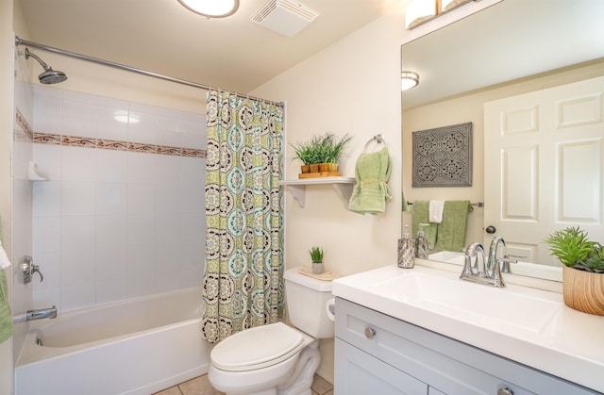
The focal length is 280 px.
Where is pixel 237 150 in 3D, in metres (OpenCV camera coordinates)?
(-0.46, -0.33, 2.01)

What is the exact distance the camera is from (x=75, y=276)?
2146 mm

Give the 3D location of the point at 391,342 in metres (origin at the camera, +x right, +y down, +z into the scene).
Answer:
(0.31, 0.50, 0.97)

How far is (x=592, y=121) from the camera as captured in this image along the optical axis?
98 centimetres

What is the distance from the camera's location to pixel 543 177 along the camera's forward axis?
1089mm

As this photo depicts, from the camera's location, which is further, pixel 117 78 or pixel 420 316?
pixel 117 78

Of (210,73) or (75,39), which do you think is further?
(210,73)

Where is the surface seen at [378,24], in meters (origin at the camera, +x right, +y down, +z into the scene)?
(0.44, -0.99, 1.62)

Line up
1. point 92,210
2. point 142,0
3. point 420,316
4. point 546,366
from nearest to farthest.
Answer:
point 546,366, point 420,316, point 142,0, point 92,210

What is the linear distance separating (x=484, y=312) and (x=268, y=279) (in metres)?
1.46

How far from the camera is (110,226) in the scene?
90.5 inches

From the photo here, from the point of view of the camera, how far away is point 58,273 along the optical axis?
6.83 ft

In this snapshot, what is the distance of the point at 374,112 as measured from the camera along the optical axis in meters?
1.65

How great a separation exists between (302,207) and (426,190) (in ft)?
3.15

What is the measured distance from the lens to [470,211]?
1288 mm

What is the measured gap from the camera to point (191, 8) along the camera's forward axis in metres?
1.51

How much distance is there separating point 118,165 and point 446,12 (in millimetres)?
2497

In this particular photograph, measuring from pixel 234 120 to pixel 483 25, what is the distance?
4.89 feet

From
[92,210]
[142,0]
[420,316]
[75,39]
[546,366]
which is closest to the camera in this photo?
[546,366]

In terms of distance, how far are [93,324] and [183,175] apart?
137 cm

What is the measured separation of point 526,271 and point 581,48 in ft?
2.78

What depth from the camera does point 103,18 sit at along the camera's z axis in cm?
166

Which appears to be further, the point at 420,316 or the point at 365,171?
the point at 365,171
